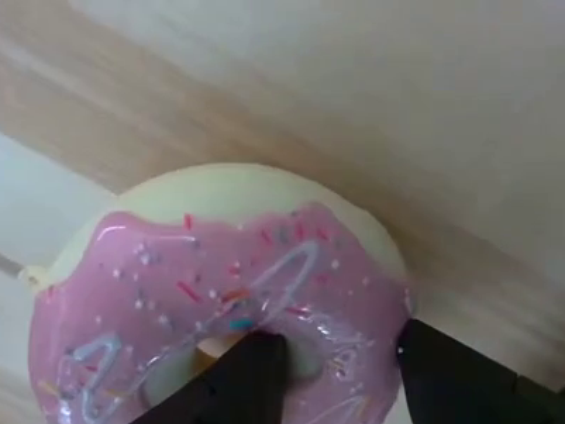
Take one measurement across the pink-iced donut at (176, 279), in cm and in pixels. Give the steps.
Physical size: about 7.7 cm
Edge pixels: (54, 267), (394, 365)
Size in pixels = sqrt((394 - 54)^2 + (365 - 267)^2) = 354 px
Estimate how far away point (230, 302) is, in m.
0.09
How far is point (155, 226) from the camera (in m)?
0.09
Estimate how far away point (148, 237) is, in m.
0.09
